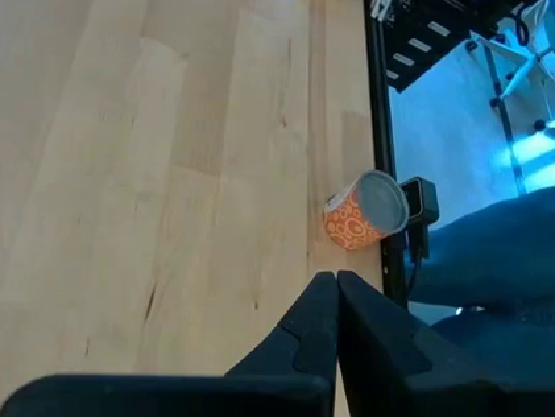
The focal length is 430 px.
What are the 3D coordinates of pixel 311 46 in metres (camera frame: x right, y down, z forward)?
(0.043, -0.201, 0.533)

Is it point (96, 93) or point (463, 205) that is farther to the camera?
point (463, 205)

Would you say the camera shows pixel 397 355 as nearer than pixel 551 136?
Yes

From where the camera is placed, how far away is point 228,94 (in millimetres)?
441

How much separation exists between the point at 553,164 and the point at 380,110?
103.53 inches

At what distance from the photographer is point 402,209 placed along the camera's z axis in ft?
1.375

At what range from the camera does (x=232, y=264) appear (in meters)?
0.374

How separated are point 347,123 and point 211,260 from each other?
0.250m

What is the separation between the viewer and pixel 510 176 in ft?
7.712

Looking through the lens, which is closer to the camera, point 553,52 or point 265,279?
point 265,279

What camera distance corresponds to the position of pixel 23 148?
327 millimetres

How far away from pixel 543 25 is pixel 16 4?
9.530ft

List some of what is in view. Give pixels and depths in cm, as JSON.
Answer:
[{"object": "orange can", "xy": [365, 210], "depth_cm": 39.7}]

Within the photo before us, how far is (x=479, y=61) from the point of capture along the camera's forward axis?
2641 millimetres

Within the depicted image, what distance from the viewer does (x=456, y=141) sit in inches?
85.90

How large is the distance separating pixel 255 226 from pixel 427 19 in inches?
22.16

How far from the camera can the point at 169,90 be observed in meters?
0.408

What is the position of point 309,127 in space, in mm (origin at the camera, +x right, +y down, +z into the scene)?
(36, -90, 478)
